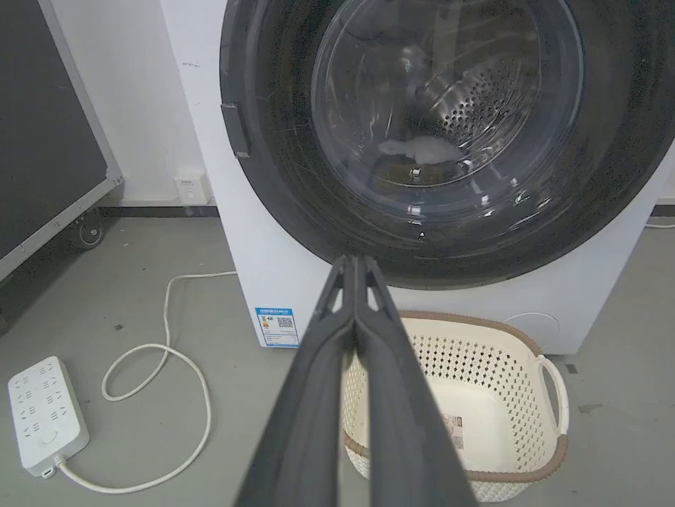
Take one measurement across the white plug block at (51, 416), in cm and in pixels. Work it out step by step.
Actual size: about 11.4 cm
Endpoints: (15, 429), (78, 407)
Apparent size = sqrt((78 - 15)^2 + (429 - 407)^2) = 67 px
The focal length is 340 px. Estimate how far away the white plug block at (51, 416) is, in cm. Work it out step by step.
Depth = focal length * actual size / apparent size = 340 * 11.4 / 67 = 57.9 cm
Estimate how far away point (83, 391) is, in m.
0.664
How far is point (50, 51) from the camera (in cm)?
84.7
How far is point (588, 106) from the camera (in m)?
0.379
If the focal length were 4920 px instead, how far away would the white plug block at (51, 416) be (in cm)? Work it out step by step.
Depth = focal length * actual size / apparent size = 4920 * 11.4 / 67 = 837.1 cm
